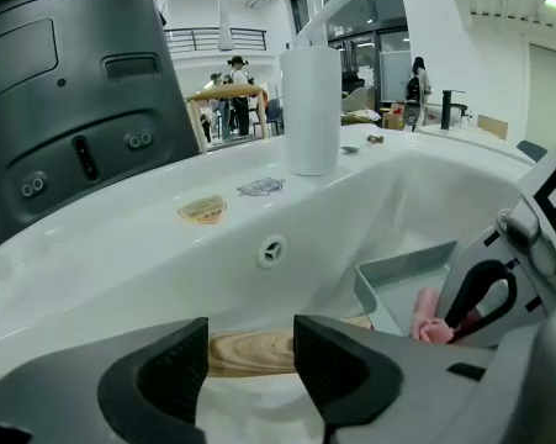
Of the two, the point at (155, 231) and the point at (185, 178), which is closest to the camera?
point at (155, 231)

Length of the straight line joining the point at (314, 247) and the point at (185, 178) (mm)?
141

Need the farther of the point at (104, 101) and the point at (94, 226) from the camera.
point at (104, 101)

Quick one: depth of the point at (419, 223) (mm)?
280

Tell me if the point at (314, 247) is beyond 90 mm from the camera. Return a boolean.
True

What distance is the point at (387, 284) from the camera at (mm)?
215

